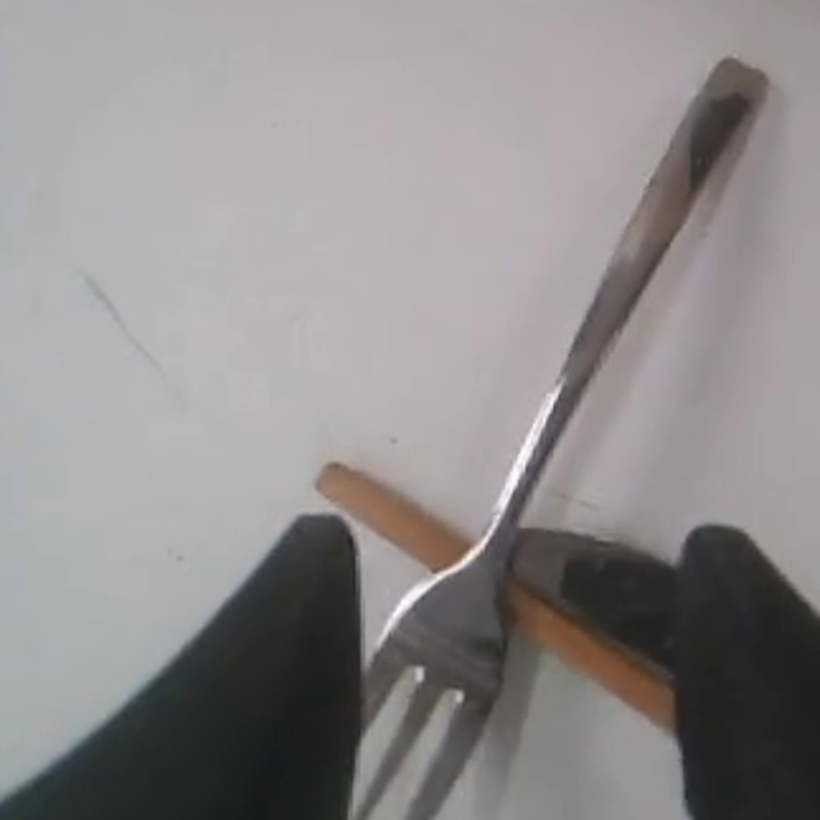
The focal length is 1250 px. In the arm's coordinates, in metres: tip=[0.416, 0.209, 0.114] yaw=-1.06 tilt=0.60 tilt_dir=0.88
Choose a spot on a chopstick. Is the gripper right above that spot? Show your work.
Chopstick: pixel (351, 493)
Where the gripper would land: (646, 634)
Gap right in the picture ≈ -0.060 m
Gap up in the picture ≈ 0.027 m
Picture right, in the arm's axes = (cos(yaw), sin(yaw)) = (cos(-1.06), sin(-1.06)) = (0.489, -0.872)
Picture up, in the arm's axes = (-sin(yaw), cos(yaw)) = (0.872, 0.489)
Move = gap right * picture right + gap up * picture up = -0.060 * (0.489, -0.872) + 0.027 * (0.872, 0.489) = (-0.006, 0.066) m
New position = tip + move = (0.416, 0.209) + (-0.006, 0.066) = (0.410, 0.275) m
Length of the move = sqrt((-0.006)^2 + 0.066^2) = 0.066 m
Lined up (within 0.02 m)? 0.066 >= 0.02, so no
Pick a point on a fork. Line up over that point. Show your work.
Fork: pixel (448, 628)
Where the gripper would land: (646, 634)
Gap right in the picture ≈ -0.038 m
Gap up in the picture ≈ 0.000 m
Picture right, in the arm's axes = (cos(yaw), sin(yaw)) = (cos(-1.06), sin(-1.06)) = (0.489, -0.872)
Picture up, in the arm's axes = (-sin(yaw), cos(yaw)) = (0.872, 0.489)
Move = gap right * picture right + gap up * picture up = -0.038 * (0.489, -0.872) + 0.000 * (0.872, 0.489) = (-0.019, 0.033) m
New position = tip + move = (0.416, 0.209) + (-0.019, 0.033) = (0.397, 0.242) m
Length of the move = sqrt((-0.019)^2 + 0.033^2) = 0.038 m
Lined up before the move (within 0.02 m)? 0.038 >= 0.02, so no
